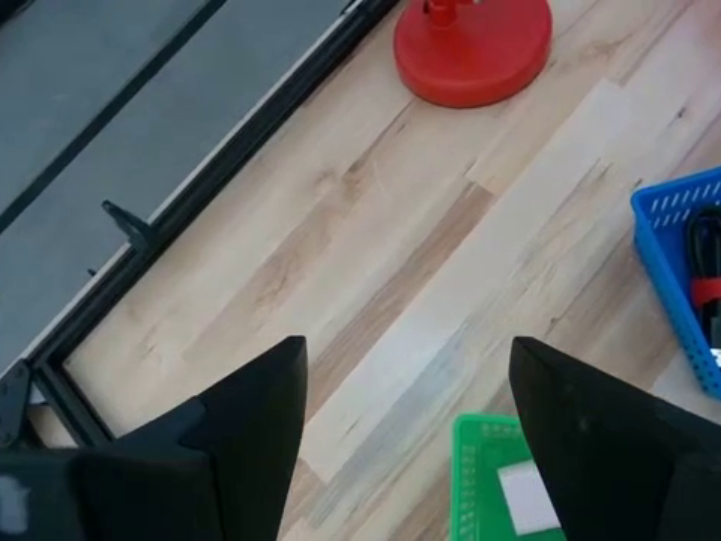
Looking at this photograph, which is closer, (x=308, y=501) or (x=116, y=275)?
(x=308, y=501)

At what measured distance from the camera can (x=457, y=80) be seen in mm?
430

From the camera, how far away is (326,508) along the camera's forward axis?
36.4 centimetres

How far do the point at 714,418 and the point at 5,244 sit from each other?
76.95 inches

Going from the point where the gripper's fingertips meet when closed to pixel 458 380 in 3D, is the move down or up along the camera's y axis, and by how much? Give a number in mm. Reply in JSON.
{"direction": "down", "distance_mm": 65}

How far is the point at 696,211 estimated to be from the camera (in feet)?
1.131

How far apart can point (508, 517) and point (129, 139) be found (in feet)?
5.668

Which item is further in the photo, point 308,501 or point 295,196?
point 295,196

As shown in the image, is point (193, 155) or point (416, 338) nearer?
point (416, 338)

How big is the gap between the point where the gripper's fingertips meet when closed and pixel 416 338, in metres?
0.285

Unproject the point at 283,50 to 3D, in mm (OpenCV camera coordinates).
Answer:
(-260, -741, 1643)

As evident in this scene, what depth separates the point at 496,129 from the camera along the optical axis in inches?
17.08

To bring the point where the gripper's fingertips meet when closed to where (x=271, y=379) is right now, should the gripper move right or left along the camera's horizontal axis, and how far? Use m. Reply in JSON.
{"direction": "left", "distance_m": 0.027}

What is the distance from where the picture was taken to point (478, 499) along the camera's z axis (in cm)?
32.0

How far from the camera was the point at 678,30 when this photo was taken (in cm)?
42.3

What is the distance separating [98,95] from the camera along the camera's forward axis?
1.773m

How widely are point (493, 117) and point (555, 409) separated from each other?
399 millimetres

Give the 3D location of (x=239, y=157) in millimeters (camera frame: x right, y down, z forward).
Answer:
(-119, -111, 481)

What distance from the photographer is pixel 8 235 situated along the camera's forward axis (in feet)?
5.412

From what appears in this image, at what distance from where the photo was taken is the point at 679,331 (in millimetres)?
338

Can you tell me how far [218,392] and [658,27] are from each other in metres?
0.513

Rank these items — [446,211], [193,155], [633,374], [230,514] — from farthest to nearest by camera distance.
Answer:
[193,155] → [446,211] → [633,374] → [230,514]

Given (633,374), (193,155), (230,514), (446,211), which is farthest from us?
(193,155)

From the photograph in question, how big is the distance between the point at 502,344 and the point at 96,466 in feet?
1.193

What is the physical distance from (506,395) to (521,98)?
0.264 meters

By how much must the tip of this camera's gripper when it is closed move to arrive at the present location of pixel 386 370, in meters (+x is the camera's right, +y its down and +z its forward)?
(0.009, 0.060, 0.279)

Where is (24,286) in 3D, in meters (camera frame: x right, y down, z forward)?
(-1.074, 0.051, 1.560)
